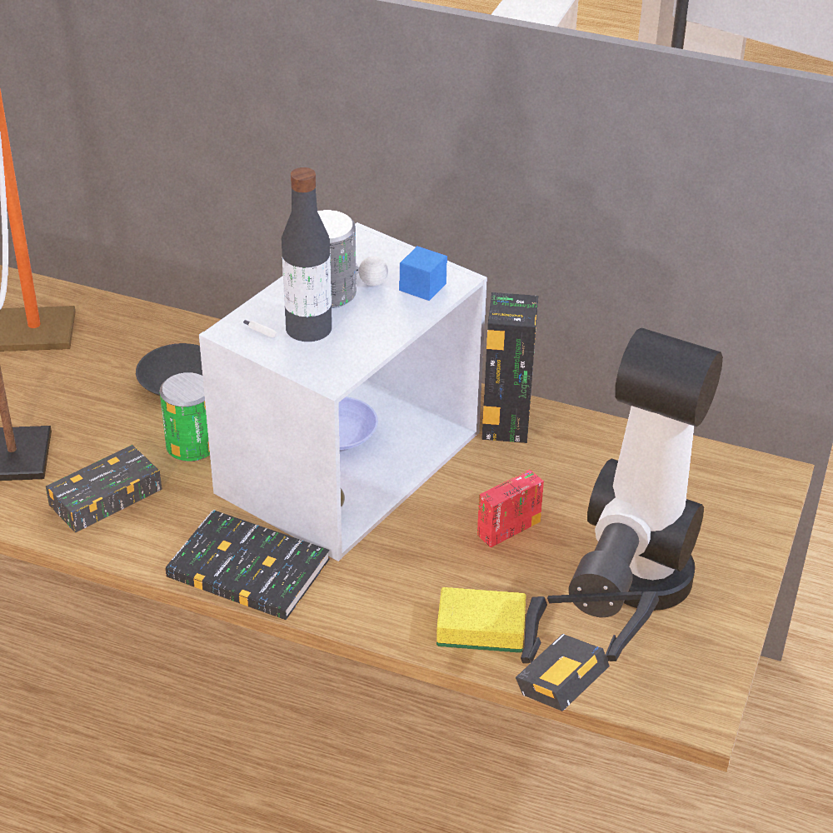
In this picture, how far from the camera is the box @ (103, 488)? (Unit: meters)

about 2.2 m

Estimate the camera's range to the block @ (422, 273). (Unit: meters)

about 2.1 m

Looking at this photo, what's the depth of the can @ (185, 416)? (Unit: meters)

about 2.2 m

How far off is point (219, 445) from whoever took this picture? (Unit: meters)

about 2.2 m

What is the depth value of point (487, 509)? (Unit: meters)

about 2.1 m

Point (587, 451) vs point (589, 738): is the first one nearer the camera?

yes

